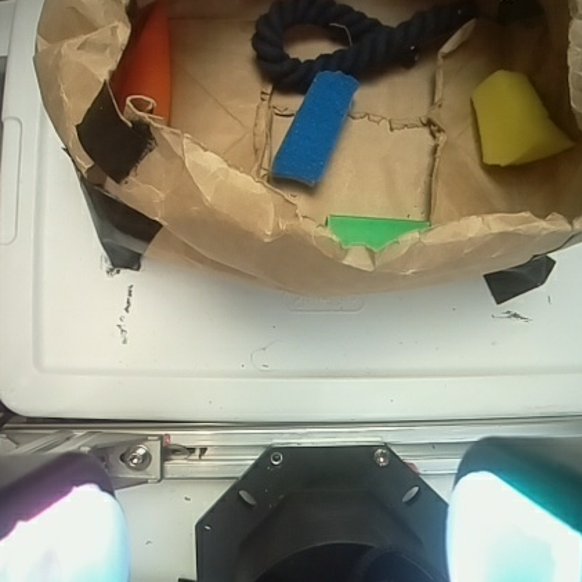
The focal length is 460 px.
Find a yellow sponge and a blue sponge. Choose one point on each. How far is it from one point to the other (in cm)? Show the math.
Yellow sponge: pixel (517, 130), depth ≈ 24.6 cm
Blue sponge: pixel (311, 140), depth ≈ 26.3 cm
Gap in the image plane ≈ 11.4 cm
Depth gap = 26.3 - 24.6 = 1.7 cm
Straight-line distance = √(gap in the image plane² + depth gap²) = √(11.4² + 1.7²) = 11.5 cm
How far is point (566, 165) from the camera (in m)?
0.241
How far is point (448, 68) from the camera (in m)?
0.271
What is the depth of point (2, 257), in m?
0.282
